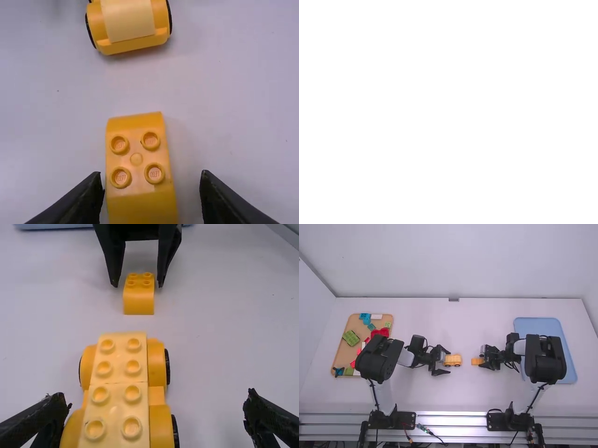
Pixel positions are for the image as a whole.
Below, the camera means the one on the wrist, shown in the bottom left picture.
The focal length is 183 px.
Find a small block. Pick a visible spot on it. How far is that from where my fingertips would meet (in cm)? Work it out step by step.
Where the fingertips would meet: pixel (154, 403), depth ≈ 9.5 cm
Small block: pixel (139, 298), depth ≈ 18.4 cm
Forward = object depth - fingertip depth = 18.4 - 9.5 = 8.9 cm
Right of the fingertips ≈ -1.5 cm
Down from the fingertips ≈ -7.4 cm
Distance = √(forward² + right² + down²) = √(8.9² + (-1.5)² + (-7.4)²) = 11.7 cm
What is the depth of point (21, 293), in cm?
22.3
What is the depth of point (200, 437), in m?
0.115
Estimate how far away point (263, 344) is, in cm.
16.4
